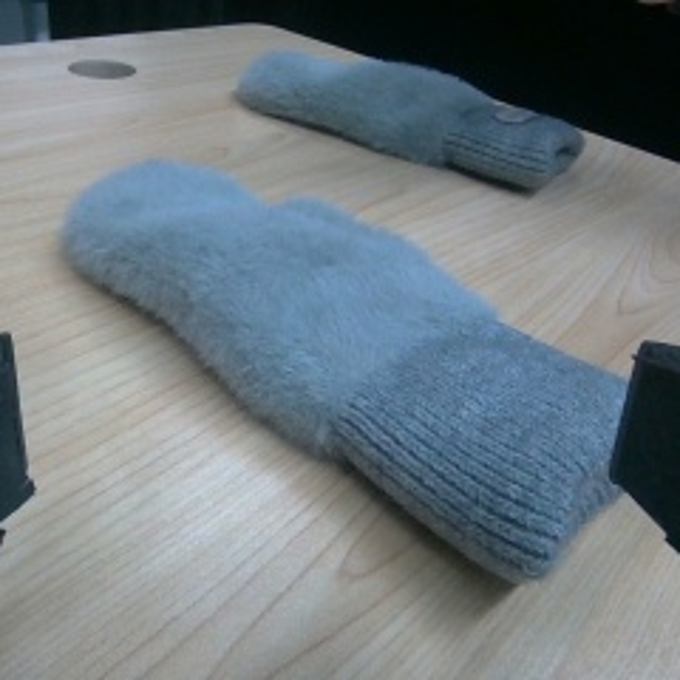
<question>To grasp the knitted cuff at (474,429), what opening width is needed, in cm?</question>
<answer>Best guess: 6.1 cm.</answer>
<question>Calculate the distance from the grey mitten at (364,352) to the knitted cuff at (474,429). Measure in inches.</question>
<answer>I'd say 1.6 in.</answer>
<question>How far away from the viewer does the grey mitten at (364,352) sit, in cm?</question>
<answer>That's 18.1 cm.</answer>
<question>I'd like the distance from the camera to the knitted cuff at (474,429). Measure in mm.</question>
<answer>Approximately 152 mm.</answer>
